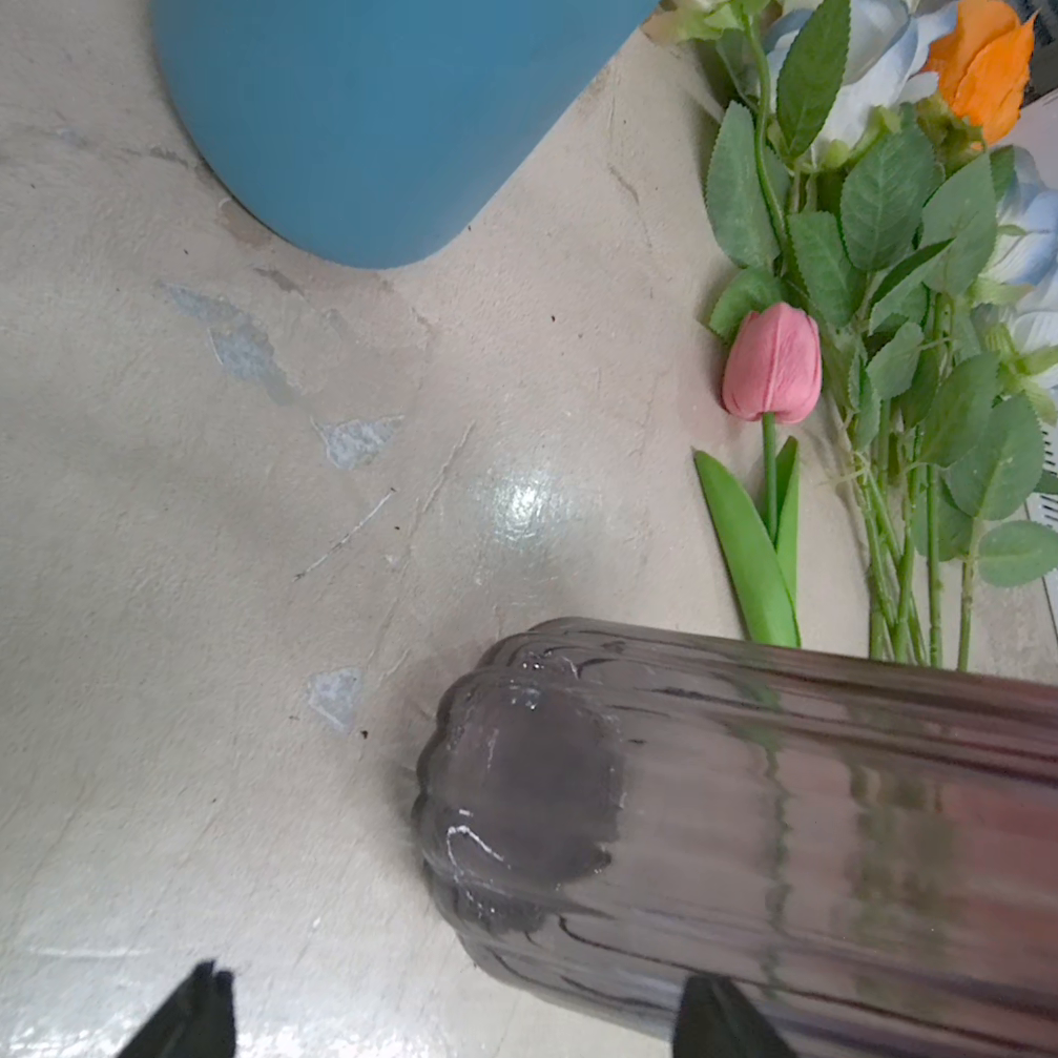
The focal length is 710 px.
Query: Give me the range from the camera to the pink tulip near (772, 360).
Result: The pink tulip near (772, 360) sits 27.7 cm from the camera.
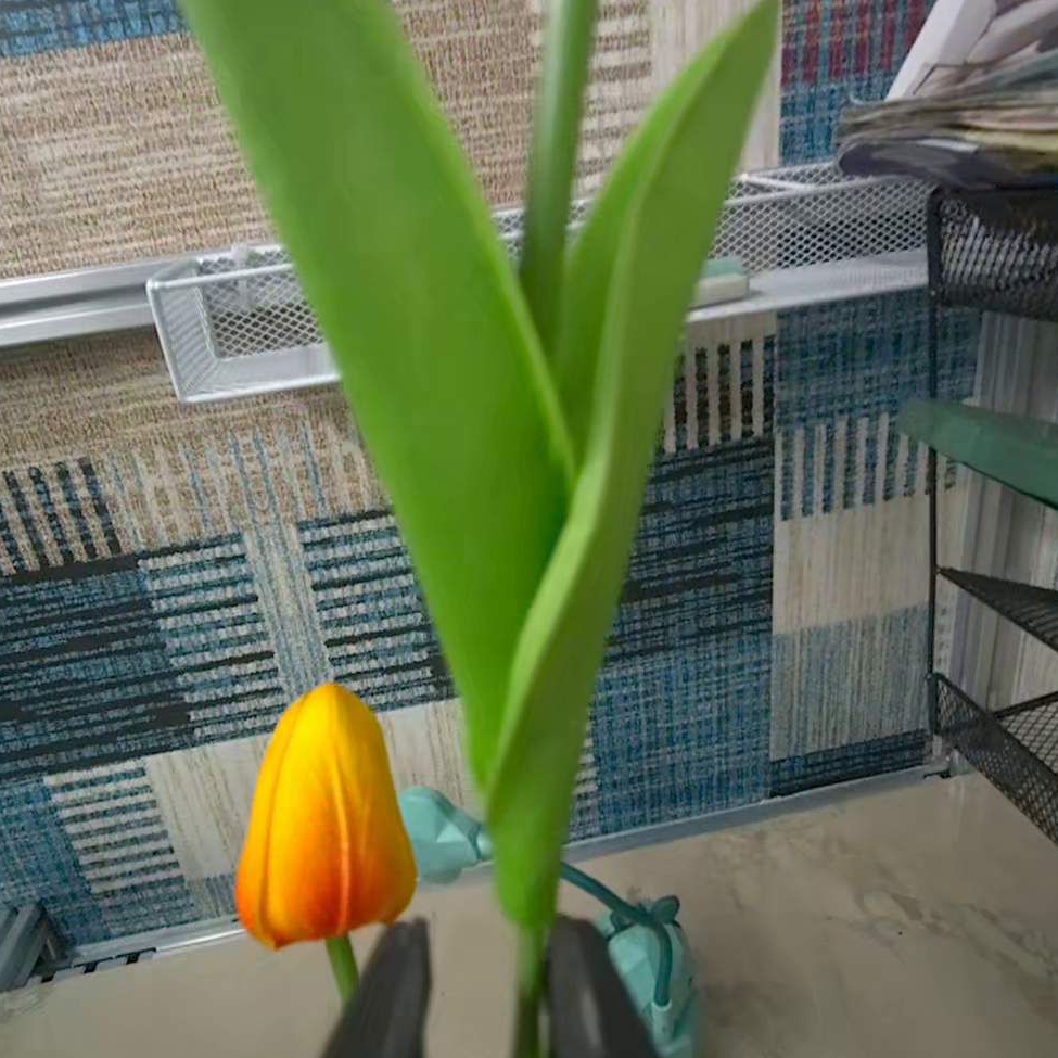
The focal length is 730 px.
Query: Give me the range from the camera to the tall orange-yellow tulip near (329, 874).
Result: The tall orange-yellow tulip near (329, 874) sits 12.8 cm from the camera.
